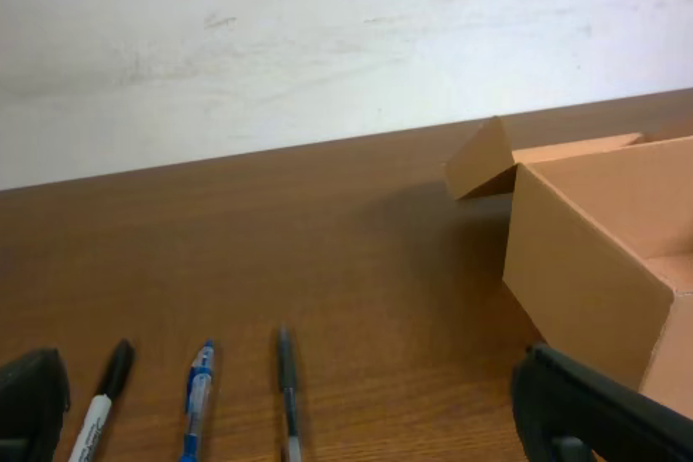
In standard image coordinates, is the x value of the blue pen near [201, 368] less than half the image width?
yes
Is the black-capped white marker near [121, 357] closer to the left or right edge of the photo?
left
